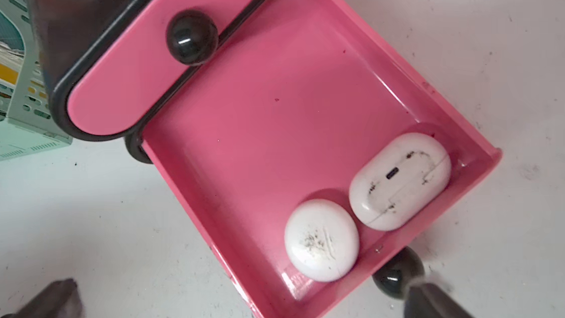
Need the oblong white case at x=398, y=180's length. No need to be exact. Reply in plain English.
Lengthwise, the oblong white case at x=398, y=180 comes in at around 67 mm.
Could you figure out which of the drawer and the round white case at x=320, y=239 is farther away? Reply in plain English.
Of the pair the drawer and the round white case at x=320, y=239, the one farther out is the drawer.
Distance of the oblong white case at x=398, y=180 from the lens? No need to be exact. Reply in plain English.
By my estimate, the oblong white case at x=398, y=180 is 211 mm from the camera.
